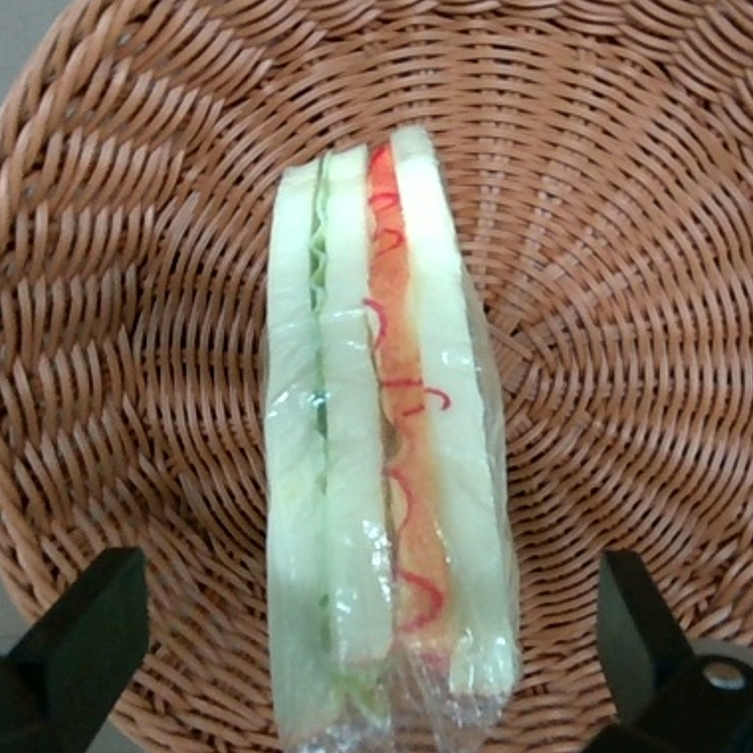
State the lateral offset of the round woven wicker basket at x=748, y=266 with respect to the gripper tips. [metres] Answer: Right 0.113 metres
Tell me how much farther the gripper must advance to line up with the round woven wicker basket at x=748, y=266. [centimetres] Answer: ~9.3 centimetres
